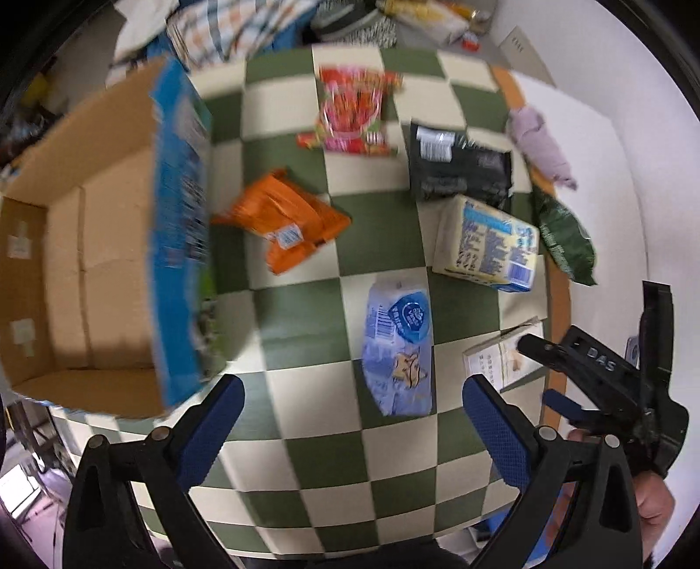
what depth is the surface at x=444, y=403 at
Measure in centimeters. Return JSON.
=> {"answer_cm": 24.0}
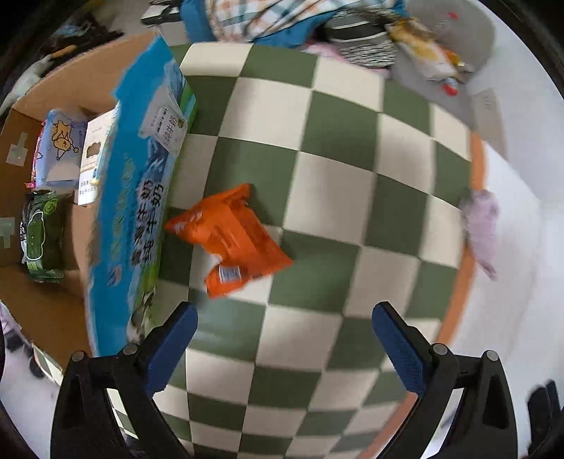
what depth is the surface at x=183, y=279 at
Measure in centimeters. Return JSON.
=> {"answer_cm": 19.4}
